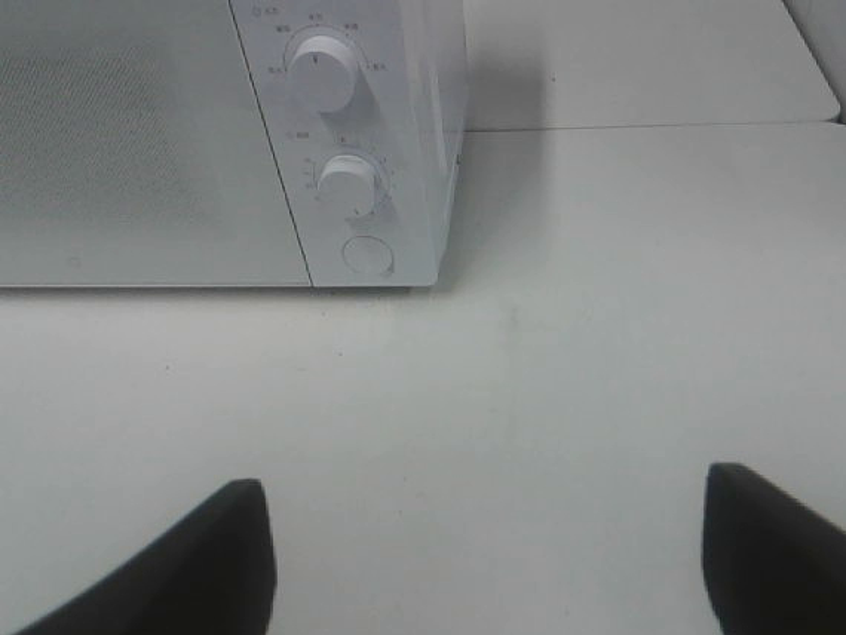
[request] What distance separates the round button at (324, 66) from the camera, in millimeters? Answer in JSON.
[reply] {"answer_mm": 398}
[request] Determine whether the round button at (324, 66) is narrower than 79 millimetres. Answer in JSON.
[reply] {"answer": true}
